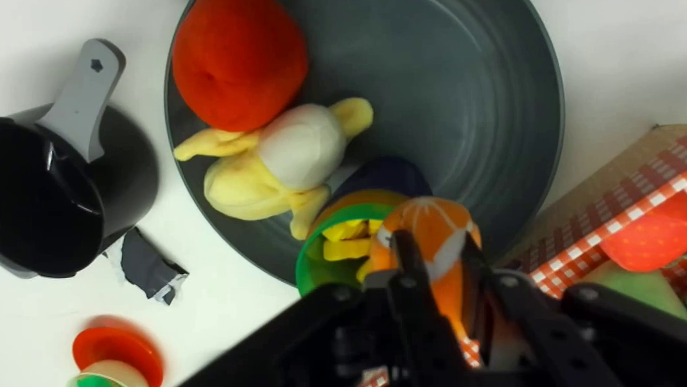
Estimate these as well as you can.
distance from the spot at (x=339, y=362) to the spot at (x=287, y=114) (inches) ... 7.3
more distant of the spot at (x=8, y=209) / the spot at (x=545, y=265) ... spot at (x=8, y=209)
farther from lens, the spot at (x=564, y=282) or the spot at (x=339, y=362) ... spot at (x=564, y=282)
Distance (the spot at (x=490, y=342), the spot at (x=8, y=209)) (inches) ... 14.6
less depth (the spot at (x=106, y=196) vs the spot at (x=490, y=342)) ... spot at (x=490, y=342)
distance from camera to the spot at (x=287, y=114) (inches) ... 11.1
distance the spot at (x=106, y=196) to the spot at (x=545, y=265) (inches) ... 10.6
